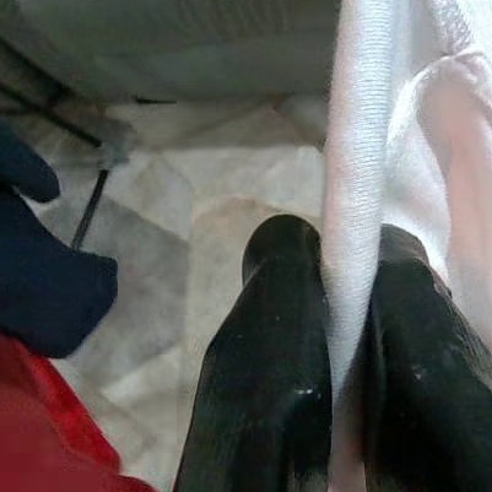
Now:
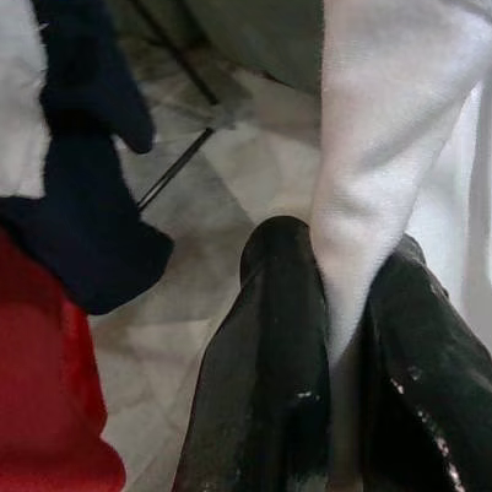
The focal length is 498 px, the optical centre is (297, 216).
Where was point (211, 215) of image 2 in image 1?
[140, 249]
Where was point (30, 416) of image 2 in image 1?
[36, 476]
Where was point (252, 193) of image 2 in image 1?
[170, 212]
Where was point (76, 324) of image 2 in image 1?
[52, 383]
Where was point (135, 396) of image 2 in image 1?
[137, 447]
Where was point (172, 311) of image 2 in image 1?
[139, 352]
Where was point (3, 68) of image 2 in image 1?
out of view
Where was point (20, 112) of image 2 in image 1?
out of view
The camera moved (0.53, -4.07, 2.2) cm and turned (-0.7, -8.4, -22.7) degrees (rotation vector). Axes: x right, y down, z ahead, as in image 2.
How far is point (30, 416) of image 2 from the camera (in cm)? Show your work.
Match in image 1: (36, 476)
Lens distortion: small
With the camera's turn undone = (36, 476) rotated by (0.7, 8.4, 22.7) degrees = (52, 352)
Disparity in y = 352 - 416 = -64 px
Pixels from centre = 352 - 216 = 136 px
Depth = (focal length * move down - pixels from centre * move ahead) / disparity = (498 * (-4.07) - 136 * 2.2) / (-64) = (-2026.86 - 299.2) / (-64) = -2326.06 / (-64) = 36.3 cm
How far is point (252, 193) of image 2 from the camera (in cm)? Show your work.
Match in image 1: (170, 212)
Lens distortion: small
With the camera's turn undone = (170, 212) rotated by (0.7, 8.4, 22.7) degrees = (256, 173)
Disparity in y = 173 - 193 = -20 px
Pixels from centre = 173 - 216 = -43 px
Depth = (focal length * move down - pixels from centre * move ahead) / disparity = (498 * (-4.07) - (-43) * 2.2) / (-20) = (-2026.86 - (-94.6)) / (-20) = -1932.26 / (-20) = 96.6 cm
